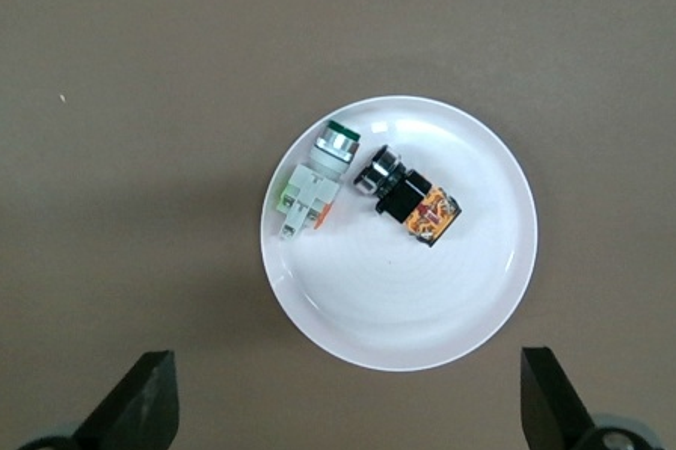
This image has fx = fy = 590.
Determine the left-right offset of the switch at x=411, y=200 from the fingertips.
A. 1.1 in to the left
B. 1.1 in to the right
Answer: B. 1.1 in to the right
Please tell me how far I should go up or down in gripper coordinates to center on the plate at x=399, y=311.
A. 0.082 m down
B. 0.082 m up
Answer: A. 0.082 m down
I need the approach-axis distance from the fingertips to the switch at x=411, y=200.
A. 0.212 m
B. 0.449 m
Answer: A. 0.212 m
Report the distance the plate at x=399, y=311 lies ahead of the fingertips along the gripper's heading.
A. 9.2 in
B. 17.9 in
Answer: A. 9.2 in
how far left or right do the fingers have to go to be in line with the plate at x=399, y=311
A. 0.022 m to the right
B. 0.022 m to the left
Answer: A. 0.022 m to the right
